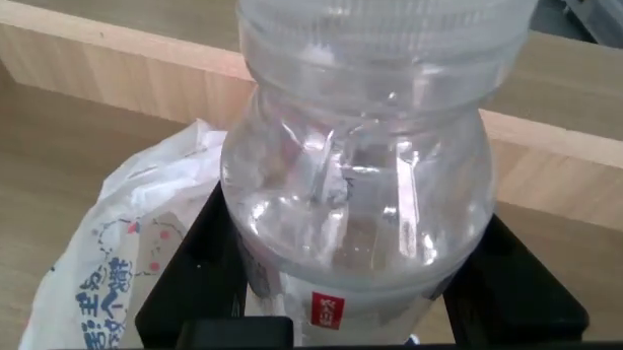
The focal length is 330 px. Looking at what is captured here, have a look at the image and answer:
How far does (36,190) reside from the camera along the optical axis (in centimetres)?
44.7

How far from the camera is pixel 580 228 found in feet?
1.789

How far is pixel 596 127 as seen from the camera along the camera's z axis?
0.260m

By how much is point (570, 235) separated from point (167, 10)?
64.2 centimetres

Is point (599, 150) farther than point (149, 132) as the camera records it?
No

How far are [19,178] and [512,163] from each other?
701mm

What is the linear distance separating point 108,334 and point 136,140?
296 mm

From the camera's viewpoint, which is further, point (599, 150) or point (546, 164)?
point (546, 164)

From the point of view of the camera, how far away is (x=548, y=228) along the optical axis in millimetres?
536

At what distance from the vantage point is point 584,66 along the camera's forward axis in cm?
32.3

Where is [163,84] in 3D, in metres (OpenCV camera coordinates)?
(-0.225, -0.138, 0.505)

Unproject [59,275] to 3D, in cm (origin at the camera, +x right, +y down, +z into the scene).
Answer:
(-23.1, 9.2, 30.0)

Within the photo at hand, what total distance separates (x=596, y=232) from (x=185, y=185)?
0.631 metres

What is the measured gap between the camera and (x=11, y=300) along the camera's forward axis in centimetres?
36.5

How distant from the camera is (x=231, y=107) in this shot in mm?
511

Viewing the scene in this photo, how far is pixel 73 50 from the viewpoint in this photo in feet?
1.613

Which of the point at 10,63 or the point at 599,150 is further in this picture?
the point at 10,63
